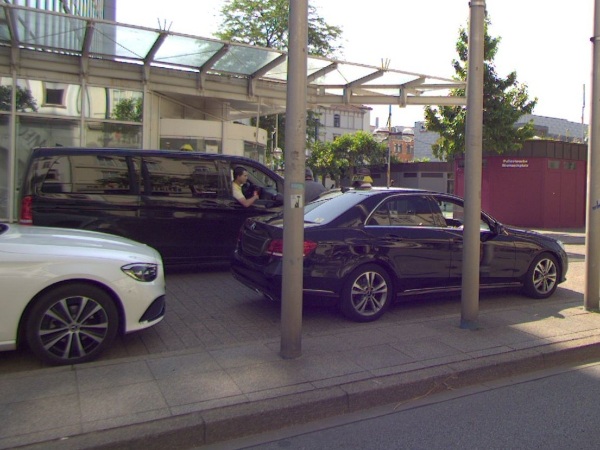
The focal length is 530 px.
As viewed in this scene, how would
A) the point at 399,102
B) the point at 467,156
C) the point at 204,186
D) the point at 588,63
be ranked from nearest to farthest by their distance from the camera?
the point at 467,156 → the point at 588,63 → the point at 204,186 → the point at 399,102

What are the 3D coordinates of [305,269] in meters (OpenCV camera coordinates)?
(0.08, 0.44, 5.64)

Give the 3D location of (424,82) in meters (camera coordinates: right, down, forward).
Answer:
(3.46, -3.82, 14.42)

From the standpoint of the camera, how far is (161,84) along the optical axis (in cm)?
1344

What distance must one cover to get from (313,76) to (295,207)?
1120cm

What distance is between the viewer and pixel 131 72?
13.1m

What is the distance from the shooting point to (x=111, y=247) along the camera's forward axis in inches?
196

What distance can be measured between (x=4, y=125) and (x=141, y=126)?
273cm

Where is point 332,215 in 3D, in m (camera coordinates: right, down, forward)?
(0.34, -0.09, 5.51)

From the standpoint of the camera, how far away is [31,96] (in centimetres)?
1441

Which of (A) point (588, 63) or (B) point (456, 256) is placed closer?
(B) point (456, 256)

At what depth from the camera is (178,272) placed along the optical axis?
8411 mm

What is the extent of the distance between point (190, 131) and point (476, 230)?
10.2m

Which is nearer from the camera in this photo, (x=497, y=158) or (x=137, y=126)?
(x=137, y=126)

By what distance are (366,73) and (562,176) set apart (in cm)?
1109

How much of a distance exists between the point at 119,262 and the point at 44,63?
9.28 meters

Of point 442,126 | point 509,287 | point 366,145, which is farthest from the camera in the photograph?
point 366,145

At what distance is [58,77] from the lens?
41.4 feet

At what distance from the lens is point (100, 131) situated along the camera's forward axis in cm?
1347

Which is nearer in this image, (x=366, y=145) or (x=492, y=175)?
(x=492, y=175)

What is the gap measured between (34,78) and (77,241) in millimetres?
9125

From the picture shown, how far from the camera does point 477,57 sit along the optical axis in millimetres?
5254

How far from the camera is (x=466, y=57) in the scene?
5.19 m
